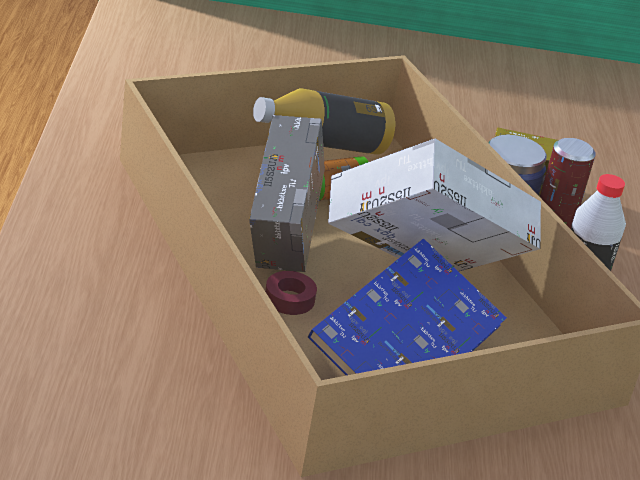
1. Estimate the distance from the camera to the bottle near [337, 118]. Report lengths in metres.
1.69
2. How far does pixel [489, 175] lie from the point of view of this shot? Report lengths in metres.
1.53
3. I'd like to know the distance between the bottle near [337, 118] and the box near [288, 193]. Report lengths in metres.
0.16
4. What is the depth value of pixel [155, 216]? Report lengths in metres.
1.68
